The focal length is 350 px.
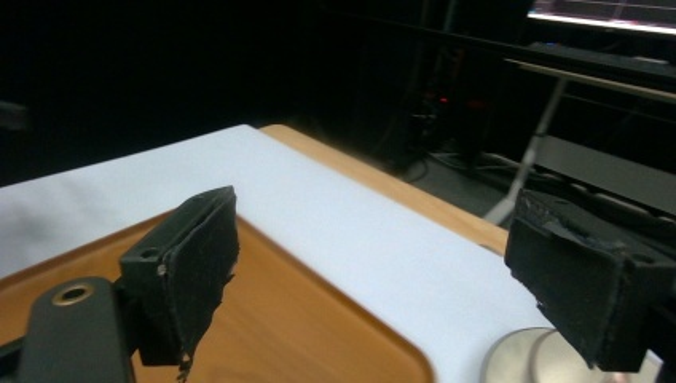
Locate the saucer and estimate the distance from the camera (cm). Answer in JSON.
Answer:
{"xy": [523, 359], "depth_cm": 31.6}

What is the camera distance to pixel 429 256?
45.8cm

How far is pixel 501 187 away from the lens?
6.189ft

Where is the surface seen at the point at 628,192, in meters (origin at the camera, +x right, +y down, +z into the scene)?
(1.228, 0.005, 1.448)

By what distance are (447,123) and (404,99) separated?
0.61m

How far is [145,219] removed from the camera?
461mm

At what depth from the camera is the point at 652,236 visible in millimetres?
1650

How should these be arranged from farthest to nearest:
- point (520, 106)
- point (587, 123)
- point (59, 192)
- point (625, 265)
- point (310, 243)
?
1. point (520, 106)
2. point (587, 123)
3. point (59, 192)
4. point (310, 243)
5. point (625, 265)

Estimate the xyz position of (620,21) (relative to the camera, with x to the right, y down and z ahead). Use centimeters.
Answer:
(128.6, -76.9, 156.3)

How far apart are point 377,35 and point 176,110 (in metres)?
0.97

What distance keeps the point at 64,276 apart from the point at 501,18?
1.97m

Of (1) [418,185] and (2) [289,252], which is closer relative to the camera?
(2) [289,252]

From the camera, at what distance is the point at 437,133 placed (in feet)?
6.97

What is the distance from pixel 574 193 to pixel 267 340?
7.013 feet

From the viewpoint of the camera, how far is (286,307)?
36.3 centimetres

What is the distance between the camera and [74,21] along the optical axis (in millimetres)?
784

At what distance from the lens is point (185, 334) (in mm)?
68

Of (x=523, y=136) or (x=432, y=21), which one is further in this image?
(x=523, y=136)
